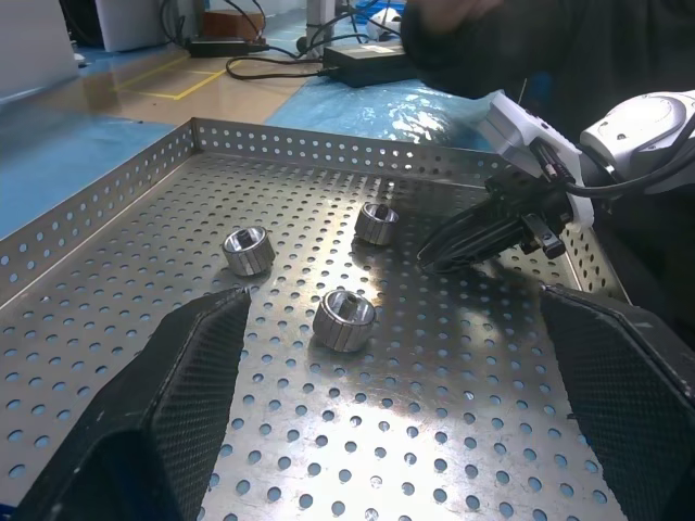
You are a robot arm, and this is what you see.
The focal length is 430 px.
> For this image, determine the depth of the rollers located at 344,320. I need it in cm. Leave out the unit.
25.2
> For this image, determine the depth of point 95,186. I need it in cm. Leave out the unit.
34.2
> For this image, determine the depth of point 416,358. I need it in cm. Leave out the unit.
25.8
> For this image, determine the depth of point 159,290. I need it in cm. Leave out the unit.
29.9
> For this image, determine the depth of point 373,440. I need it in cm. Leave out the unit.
21.3
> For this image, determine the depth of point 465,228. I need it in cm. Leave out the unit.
32.2
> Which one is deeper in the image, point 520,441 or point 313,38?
point 313,38
